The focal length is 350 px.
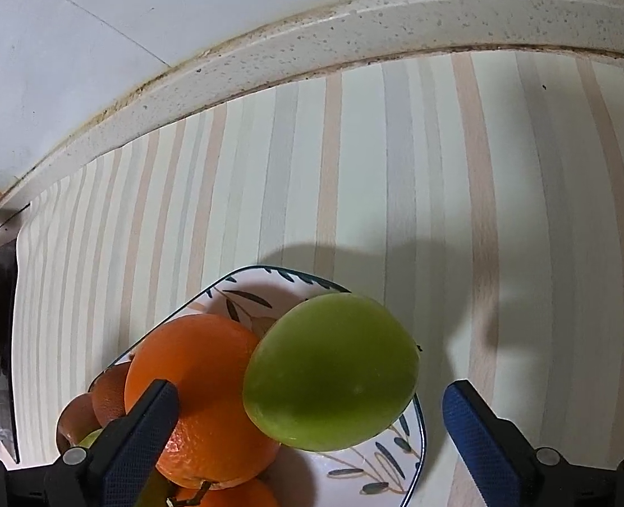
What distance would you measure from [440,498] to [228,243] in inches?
7.66

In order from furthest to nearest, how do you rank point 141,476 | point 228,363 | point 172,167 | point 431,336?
point 172,167 > point 431,336 > point 228,363 > point 141,476

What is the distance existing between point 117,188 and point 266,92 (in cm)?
17.8

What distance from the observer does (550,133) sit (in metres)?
0.15

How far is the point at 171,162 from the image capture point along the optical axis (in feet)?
0.87

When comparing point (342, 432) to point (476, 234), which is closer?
point (342, 432)

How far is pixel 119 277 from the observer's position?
0.27 meters

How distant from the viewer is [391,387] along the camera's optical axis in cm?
9.7

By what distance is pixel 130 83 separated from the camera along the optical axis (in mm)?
239

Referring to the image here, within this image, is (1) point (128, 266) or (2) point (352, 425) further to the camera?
(1) point (128, 266)

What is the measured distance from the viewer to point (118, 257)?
27.4 cm

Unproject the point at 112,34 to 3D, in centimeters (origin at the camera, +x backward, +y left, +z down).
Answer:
(-17.9, 13.8, -15.9)

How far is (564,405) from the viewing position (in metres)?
0.12

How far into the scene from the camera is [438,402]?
0.479 ft

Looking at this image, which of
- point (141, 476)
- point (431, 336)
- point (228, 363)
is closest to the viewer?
point (141, 476)

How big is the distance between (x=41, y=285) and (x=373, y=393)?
1.505 ft

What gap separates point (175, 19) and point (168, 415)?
0.23m

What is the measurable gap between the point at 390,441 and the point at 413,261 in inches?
3.41

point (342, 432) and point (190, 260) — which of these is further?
point (190, 260)

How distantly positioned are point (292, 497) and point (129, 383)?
4.23 inches

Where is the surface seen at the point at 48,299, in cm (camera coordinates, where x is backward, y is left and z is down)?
(-33.8, 32.7, 4.8)

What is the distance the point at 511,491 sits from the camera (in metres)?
0.06

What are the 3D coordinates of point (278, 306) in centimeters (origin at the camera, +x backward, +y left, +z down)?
(-17.6, 1.7, 2.7)
